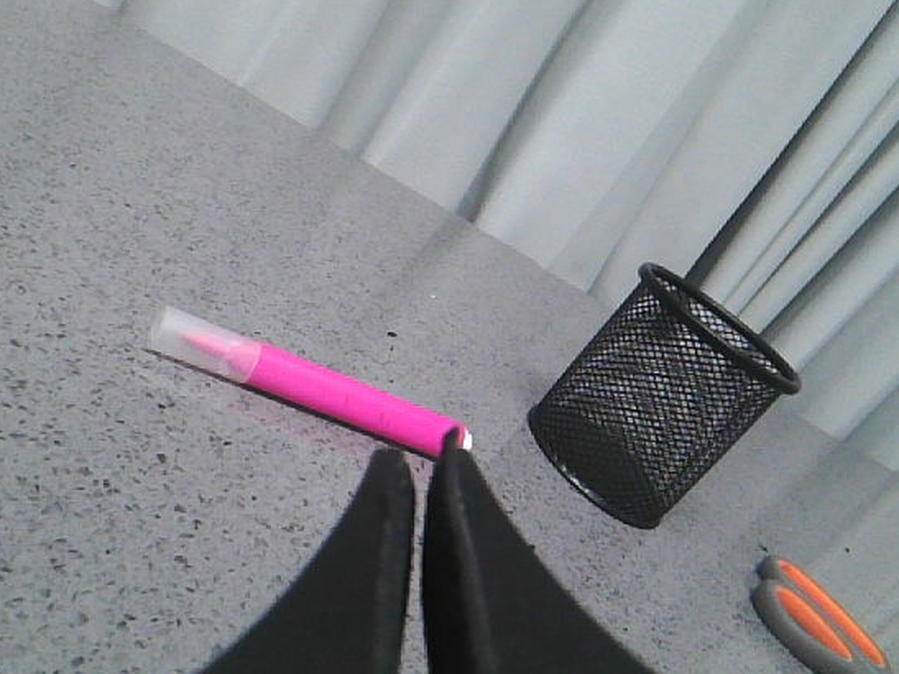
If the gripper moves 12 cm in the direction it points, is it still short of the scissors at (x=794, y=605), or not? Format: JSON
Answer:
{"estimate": true}
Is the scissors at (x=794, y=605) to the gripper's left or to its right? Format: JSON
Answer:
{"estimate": "right"}
